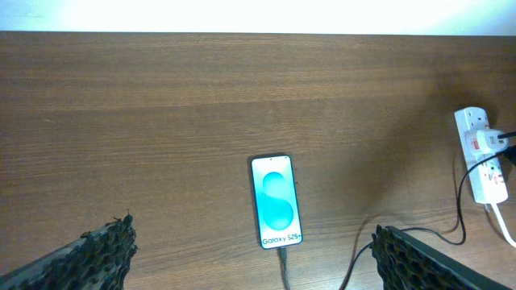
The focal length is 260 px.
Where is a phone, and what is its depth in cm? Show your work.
Pixel: (278, 217)
Edges: (269, 155), (282, 245)
Size in pixels = √((282 - 269)² + (245 - 155)²) = 91 px
True size ≈ 16.0 cm
Distance from the camera = focal length · true size / size in pixels = 260 · 16.0 / 91 = 45.7 cm
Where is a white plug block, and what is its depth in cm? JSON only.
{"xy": [486, 177], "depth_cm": 54.3}
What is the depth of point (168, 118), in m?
0.471
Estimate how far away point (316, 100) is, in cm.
53.4
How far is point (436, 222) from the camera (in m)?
0.530
